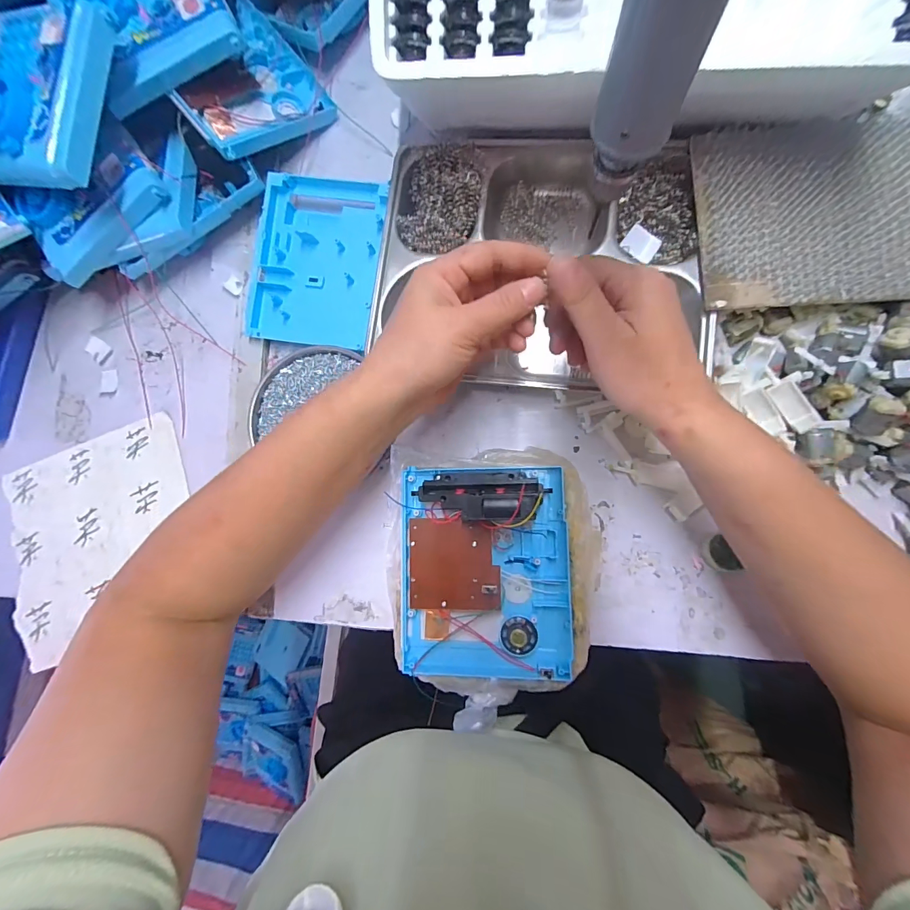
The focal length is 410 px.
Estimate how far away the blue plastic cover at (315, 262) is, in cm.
39.3
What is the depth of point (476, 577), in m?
0.301
